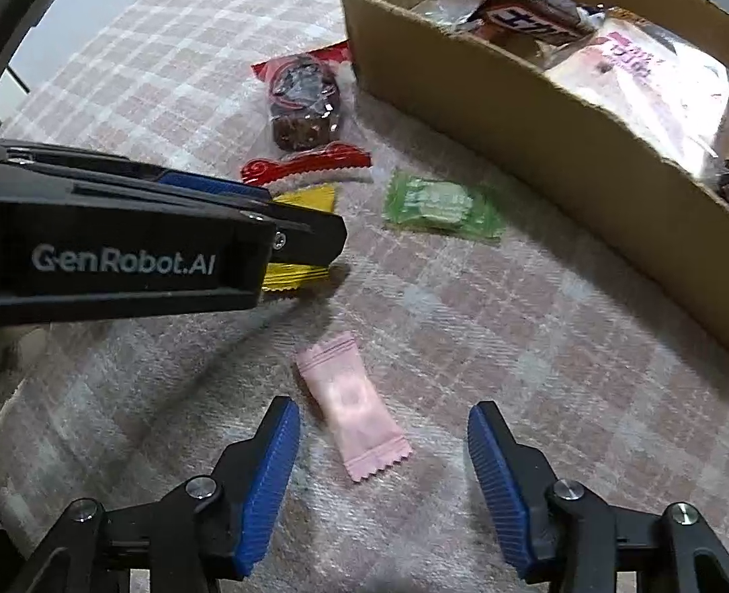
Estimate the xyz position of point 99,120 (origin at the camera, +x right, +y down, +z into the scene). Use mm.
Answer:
(-184, -122, 224)

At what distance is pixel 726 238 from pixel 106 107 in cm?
34.5

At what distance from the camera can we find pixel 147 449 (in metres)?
0.14

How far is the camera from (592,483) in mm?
121

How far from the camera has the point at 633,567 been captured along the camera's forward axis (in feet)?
0.20

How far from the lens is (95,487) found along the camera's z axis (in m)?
0.14

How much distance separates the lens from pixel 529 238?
0.516ft

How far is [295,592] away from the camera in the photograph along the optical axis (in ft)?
0.39

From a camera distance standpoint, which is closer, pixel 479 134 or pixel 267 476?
pixel 267 476

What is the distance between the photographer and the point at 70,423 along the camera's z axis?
5.87 inches

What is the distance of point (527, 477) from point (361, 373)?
0.07m

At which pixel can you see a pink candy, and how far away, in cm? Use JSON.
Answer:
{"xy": [354, 417], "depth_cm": 13.6}

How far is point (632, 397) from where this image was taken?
0.426 ft

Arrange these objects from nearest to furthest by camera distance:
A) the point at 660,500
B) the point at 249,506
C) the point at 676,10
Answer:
the point at 249,506, the point at 660,500, the point at 676,10

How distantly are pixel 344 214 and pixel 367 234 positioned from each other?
1.4 cm

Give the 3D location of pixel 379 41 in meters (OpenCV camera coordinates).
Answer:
(0.006, -0.106, 0.149)

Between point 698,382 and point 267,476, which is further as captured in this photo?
point 698,382

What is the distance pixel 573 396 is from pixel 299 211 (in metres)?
0.12
